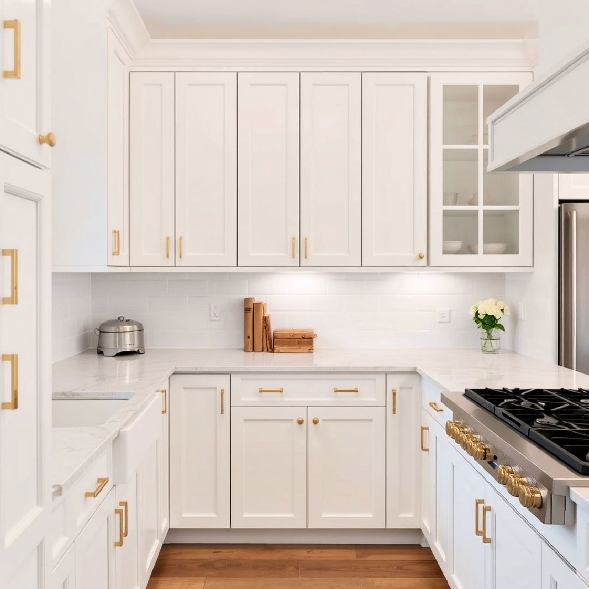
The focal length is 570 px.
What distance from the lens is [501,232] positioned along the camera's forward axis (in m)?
3.02

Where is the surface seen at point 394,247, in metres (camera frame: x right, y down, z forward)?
(0.52, -0.25, 2.98)

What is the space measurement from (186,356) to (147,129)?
1194mm

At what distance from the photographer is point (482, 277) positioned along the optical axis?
3348 mm

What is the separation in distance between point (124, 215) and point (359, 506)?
1856mm

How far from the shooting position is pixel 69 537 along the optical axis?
4.51 ft

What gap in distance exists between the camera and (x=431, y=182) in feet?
9.72

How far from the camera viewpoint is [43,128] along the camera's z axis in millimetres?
1110

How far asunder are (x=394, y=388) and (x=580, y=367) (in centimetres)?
85

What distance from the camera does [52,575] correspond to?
120 centimetres

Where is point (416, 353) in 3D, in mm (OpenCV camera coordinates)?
(671, 326, 3158)

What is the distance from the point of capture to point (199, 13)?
273 cm

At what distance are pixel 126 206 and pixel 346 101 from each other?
1.25 m

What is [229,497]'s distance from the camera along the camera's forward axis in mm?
2811

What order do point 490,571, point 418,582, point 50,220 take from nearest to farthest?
point 50,220, point 490,571, point 418,582

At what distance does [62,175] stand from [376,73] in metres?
1.63

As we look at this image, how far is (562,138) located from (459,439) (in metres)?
0.95

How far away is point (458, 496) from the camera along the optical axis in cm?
214

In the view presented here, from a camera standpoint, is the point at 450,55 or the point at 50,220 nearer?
the point at 50,220

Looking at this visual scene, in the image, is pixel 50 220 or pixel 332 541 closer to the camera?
pixel 50 220

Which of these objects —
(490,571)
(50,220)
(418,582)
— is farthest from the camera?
(418,582)

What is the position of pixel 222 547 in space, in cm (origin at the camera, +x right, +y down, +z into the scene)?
(-36, 127, 287)
